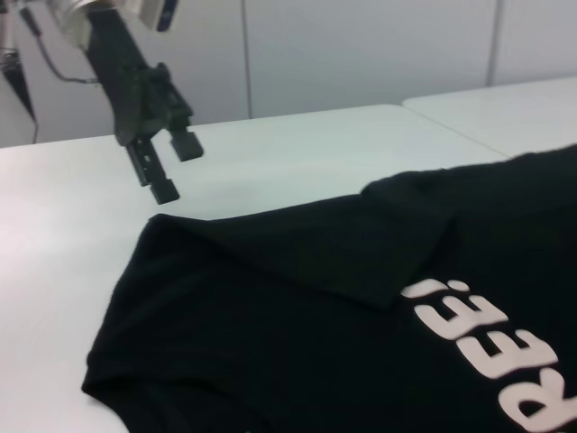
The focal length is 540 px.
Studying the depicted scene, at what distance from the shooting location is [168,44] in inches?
30.81

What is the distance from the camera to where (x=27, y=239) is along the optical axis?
47.8 centimetres

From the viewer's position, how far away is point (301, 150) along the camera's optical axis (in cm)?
66.8

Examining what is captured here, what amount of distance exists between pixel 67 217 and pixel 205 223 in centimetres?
14.1

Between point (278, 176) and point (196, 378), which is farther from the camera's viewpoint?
point (278, 176)

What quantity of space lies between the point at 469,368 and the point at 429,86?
68.0cm

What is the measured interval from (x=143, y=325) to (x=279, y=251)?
0.125m

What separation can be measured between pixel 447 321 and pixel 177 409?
0.177m

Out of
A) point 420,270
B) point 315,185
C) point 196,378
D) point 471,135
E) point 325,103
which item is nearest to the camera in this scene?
point 196,378

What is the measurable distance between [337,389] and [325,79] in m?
0.643

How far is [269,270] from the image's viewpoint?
16.27 inches

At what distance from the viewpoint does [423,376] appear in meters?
0.313

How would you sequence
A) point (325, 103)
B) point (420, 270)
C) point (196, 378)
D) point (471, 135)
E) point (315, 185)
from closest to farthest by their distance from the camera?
point (196, 378) < point (420, 270) < point (315, 185) < point (471, 135) < point (325, 103)

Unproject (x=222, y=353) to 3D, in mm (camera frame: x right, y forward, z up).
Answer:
(-43, 332, -82)

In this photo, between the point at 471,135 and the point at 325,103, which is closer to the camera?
the point at 471,135

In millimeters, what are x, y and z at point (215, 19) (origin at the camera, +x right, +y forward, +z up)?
(-112, 783, 283)

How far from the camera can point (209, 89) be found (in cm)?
82.9

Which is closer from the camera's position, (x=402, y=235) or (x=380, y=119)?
(x=402, y=235)

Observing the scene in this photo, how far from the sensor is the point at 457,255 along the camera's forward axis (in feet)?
1.412

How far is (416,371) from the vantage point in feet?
1.039

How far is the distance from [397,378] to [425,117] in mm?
532

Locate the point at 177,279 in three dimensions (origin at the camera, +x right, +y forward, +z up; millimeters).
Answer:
(-86, 403, -45)

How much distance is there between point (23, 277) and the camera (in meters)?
0.425
